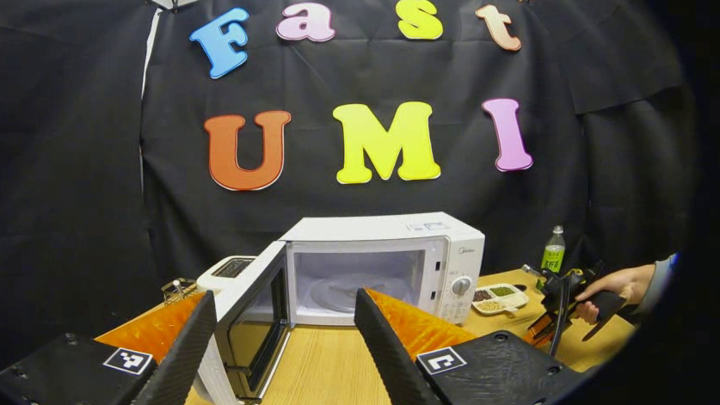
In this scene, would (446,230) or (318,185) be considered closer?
(446,230)

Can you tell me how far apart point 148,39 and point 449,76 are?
1.30 metres

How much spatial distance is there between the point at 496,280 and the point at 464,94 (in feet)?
2.39

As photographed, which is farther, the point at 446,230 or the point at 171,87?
the point at 171,87

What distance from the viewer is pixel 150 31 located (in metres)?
0.72

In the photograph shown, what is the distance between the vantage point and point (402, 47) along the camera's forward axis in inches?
34.76

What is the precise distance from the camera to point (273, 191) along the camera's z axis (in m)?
0.87

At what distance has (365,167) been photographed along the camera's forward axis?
89.8 centimetres

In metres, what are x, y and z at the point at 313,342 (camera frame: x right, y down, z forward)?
(-0.077, 0.335, 0.504)

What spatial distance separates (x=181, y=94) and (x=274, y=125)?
1.385 ft

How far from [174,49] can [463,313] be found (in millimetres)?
1425

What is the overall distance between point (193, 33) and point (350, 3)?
69.1 cm

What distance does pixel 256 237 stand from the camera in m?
0.87

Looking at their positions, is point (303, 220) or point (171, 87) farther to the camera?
point (171, 87)

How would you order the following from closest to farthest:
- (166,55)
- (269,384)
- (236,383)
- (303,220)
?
1. (236,383)
2. (269,384)
3. (303,220)
4. (166,55)

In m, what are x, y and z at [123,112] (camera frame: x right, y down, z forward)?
(-0.856, -0.371, 0.682)

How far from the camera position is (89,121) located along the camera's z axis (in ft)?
1.79

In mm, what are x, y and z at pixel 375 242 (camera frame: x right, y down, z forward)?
(31, 84, 512)

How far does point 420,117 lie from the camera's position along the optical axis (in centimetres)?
90.3

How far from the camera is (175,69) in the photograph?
2.606 ft

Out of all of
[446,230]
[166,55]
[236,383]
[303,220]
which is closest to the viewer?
[236,383]

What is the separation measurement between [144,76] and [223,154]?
0.58 m

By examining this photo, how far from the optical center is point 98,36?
475mm
